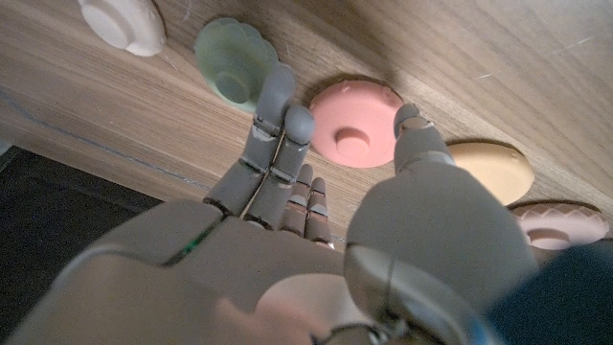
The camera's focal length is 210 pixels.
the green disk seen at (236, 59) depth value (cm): 14.0
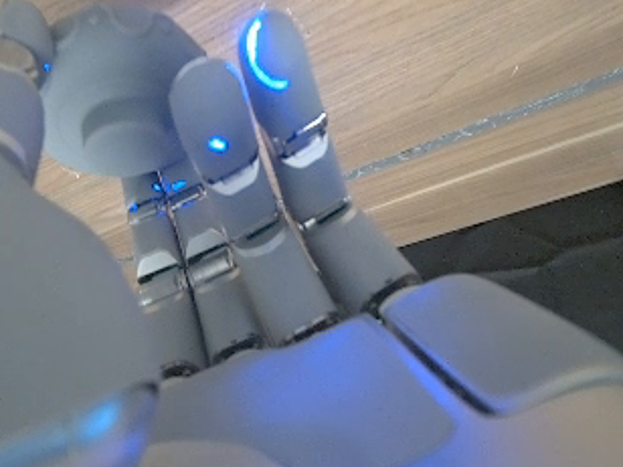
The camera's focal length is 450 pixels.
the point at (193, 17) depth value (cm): 24.6
